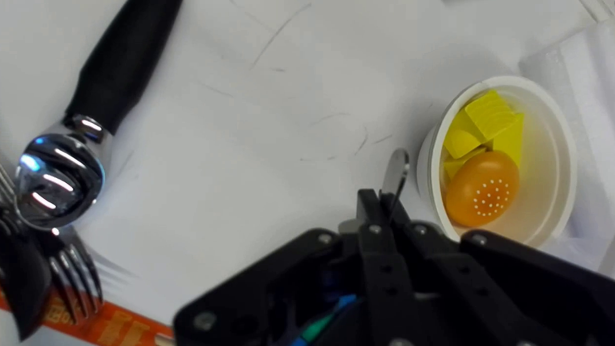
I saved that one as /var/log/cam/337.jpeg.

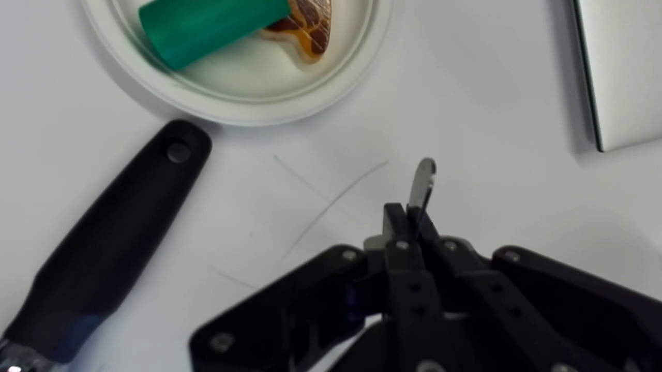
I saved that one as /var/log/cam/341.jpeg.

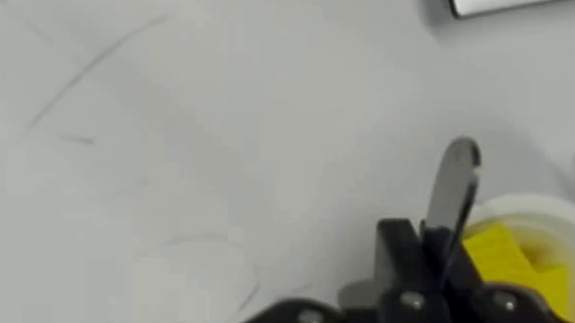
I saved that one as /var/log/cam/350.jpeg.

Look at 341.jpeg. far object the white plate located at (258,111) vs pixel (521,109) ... Pixel (521,109)
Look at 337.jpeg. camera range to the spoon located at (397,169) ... 0.167 m
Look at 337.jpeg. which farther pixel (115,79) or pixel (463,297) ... Pixel (115,79)
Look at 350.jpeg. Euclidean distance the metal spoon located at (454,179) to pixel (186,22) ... 0.175 m
